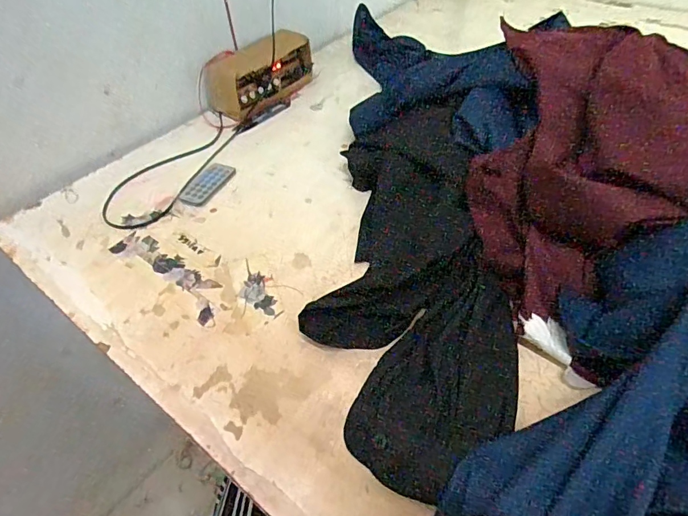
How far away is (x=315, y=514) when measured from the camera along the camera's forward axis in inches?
13.47

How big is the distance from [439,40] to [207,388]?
0.81 m

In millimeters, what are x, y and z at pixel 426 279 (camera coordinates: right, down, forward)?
(84, 22, 456)

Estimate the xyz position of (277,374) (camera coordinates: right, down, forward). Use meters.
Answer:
(-0.062, 0.110, 0.423)

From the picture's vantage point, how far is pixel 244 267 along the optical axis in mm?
513

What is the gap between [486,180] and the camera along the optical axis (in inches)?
19.07

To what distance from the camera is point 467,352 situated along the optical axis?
0.41 meters

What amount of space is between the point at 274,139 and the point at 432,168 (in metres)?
0.28

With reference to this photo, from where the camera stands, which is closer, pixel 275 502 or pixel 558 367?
pixel 275 502

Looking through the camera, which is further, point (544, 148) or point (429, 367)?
point (544, 148)

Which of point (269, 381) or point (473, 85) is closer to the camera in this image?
point (269, 381)

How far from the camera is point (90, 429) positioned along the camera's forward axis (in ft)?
3.09

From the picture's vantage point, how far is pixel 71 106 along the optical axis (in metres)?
0.59

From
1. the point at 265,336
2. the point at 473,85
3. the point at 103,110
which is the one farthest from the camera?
the point at 103,110

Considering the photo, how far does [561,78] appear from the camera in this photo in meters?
0.50

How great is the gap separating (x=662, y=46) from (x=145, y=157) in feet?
2.30

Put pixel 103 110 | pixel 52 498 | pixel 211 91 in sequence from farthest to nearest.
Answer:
pixel 52 498 > pixel 211 91 > pixel 103 110

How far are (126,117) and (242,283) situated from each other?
0.36 m

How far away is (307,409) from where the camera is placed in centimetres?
39.8

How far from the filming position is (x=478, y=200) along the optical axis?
47.9 centimetres

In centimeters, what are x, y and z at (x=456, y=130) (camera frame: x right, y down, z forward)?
(13.1, -14.9, 52.5)

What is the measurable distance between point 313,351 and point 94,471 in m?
0.82

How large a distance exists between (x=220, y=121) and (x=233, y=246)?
28.1 cm
